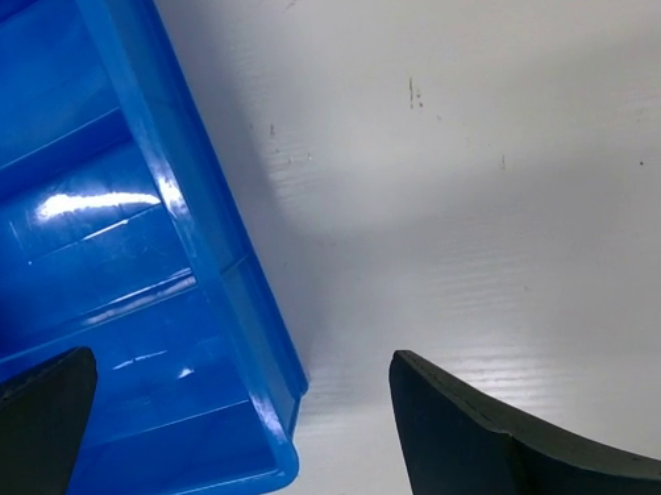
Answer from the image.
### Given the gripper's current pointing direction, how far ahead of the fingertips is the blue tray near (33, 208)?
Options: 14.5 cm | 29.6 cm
14.5 cm

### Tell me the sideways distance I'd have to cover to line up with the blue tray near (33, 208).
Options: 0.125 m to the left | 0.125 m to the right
0.125 m to the left

